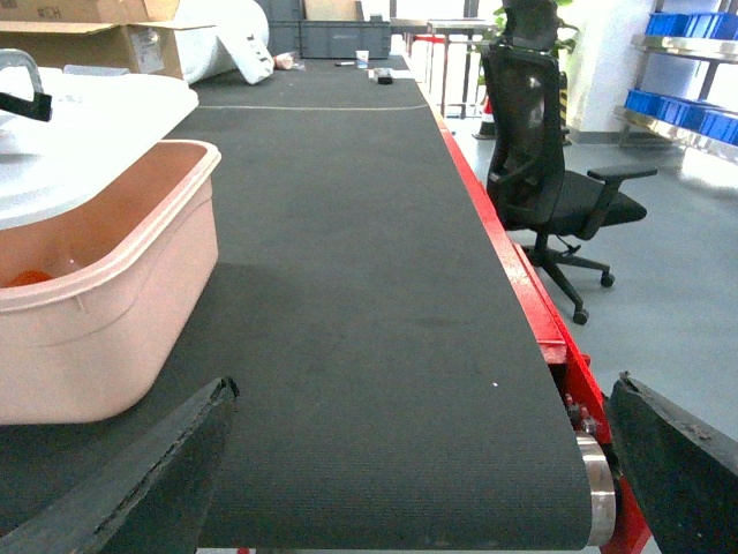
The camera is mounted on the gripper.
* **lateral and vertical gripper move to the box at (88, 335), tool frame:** 20.5 cm to the left, then 11.4 cm down
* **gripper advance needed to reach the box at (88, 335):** 17.3 cm
